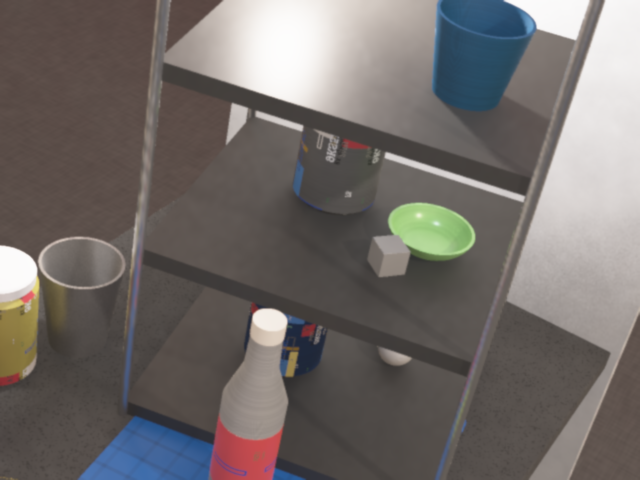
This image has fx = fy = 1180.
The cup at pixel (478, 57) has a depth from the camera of 973 mm.
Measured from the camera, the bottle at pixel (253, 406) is 1045 mm away.
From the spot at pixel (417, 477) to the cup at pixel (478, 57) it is 452 mm.
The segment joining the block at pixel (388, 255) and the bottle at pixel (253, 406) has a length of 195 mm.
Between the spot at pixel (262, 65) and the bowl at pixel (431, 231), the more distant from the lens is the bowl at pixel (431, 231).
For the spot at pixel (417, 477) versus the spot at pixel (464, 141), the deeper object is the spot at pixel (417, 477).
